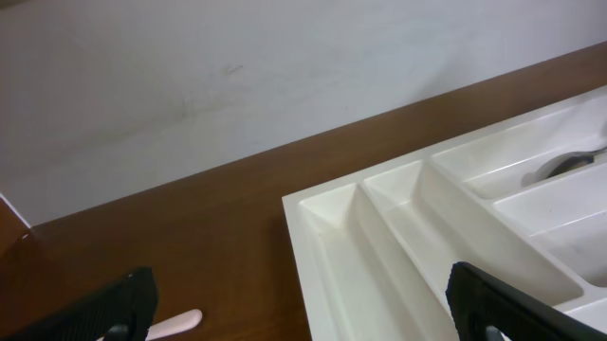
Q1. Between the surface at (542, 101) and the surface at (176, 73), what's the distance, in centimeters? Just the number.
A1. 60.7

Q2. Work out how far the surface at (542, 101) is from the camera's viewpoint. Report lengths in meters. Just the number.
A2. 0.486

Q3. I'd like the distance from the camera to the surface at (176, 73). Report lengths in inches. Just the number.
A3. 21.0

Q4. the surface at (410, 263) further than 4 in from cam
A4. Yes

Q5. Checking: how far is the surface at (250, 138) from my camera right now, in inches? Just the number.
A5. 23.8

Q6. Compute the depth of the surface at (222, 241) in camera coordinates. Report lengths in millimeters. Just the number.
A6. 410

